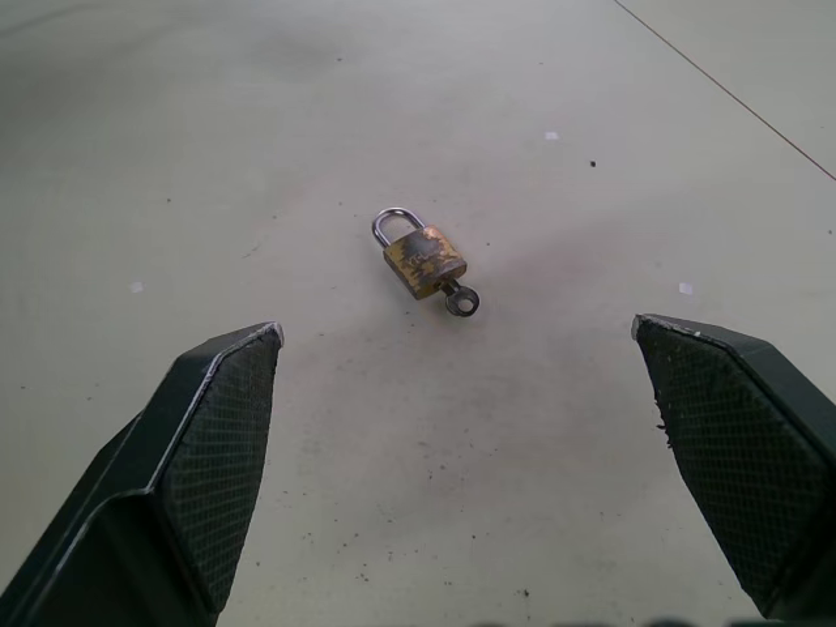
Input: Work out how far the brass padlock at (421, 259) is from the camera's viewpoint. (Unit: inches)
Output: Approximately 7.6 in.
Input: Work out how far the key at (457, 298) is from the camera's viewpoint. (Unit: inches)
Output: Approximately 7.6 in.
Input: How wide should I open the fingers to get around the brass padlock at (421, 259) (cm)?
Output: Approximately 2.3 cm.
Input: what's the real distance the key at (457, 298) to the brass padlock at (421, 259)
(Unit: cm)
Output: Approximately 2.0 cm.
